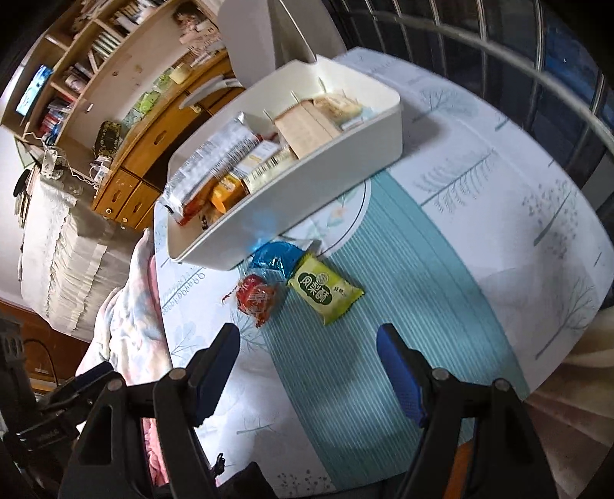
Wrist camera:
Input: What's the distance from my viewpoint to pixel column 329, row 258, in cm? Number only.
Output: 26.0
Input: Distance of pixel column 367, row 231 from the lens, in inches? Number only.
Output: 9.8
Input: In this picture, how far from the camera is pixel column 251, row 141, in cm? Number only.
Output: 28.6
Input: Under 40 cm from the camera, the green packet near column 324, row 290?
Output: yes
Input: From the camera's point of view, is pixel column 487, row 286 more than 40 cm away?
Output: no
